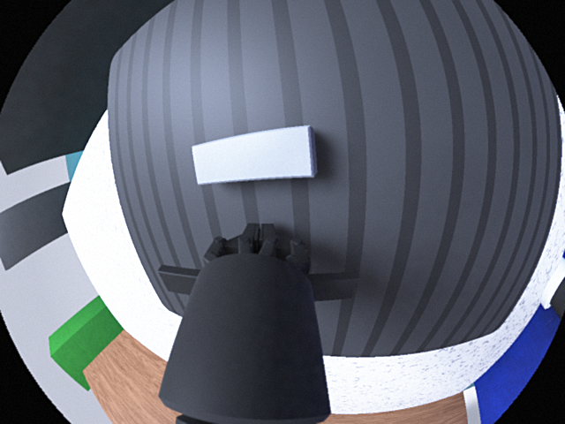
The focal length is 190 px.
> How far is the block seen at (257,156) located from the surface at (111,331)?
2426 mm
> distance from the surface at (146,268) to the surface at (261,56)?
303 mm
> Find which of the surface at (182,117) and the block seen at (257,156) lies farther from the camera.
the surface at (182,117)
> What is the depth value of the surface at (108,111)?
151 mm
> How far is the surface at (261,56) from me, looking through this camera?
94 mm
> What distance separates the surface at (258,118) from the camera?
110 mm
> Guess how far the surface at (146,268) is from the lens.
225 mm
> Between the surface at (320,119) and the surface at (111,331), what's closest to the camera?
the surface at (320,119)
